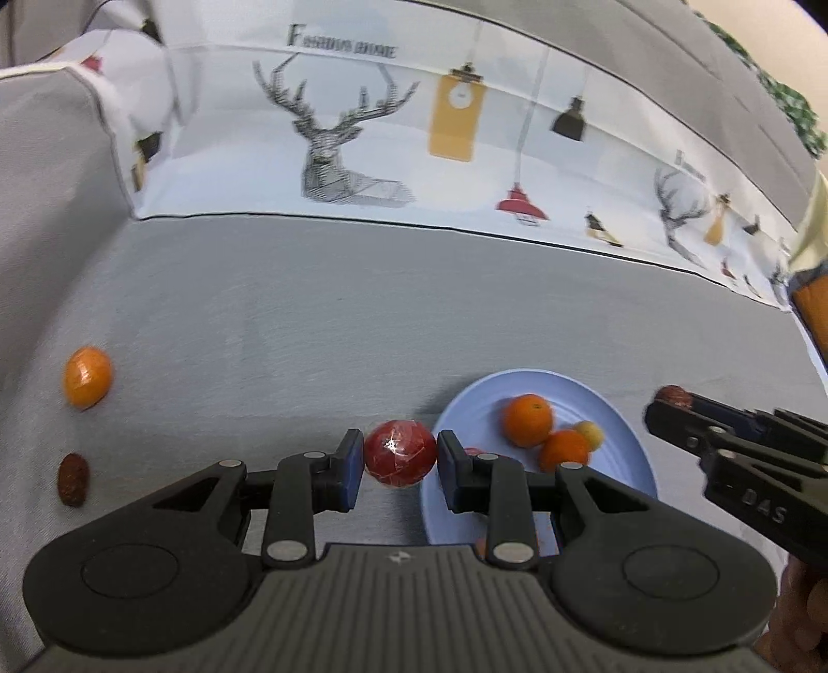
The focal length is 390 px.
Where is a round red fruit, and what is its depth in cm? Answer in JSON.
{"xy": [399, 453], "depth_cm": 14.3}
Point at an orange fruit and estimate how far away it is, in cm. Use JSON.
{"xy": [87, 377], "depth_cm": 18.2}
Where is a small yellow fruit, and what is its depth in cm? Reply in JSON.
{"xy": [591, 432], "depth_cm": 26.0}
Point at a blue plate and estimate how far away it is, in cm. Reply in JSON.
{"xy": [618, 422], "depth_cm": 27.3}
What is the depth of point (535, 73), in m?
0.380
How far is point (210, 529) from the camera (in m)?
0.062
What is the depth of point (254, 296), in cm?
27.9
